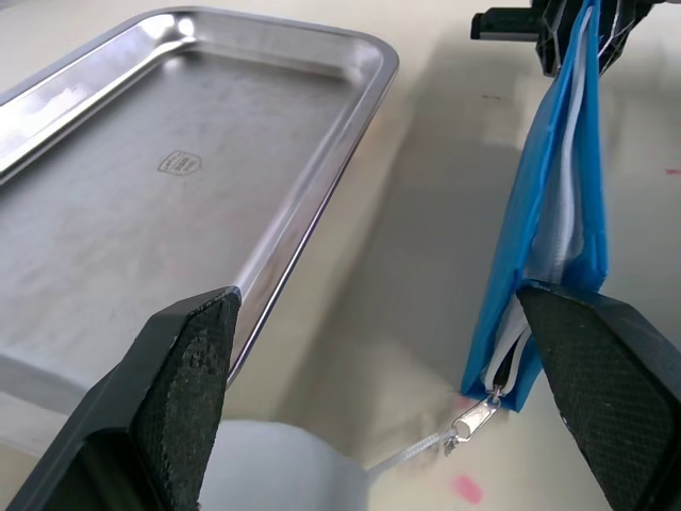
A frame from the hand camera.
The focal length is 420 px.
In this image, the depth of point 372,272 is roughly 191 mm.
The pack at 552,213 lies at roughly 102 mm from the camera.
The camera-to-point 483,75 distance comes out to 303 mm.
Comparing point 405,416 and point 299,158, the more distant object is point 299,158.
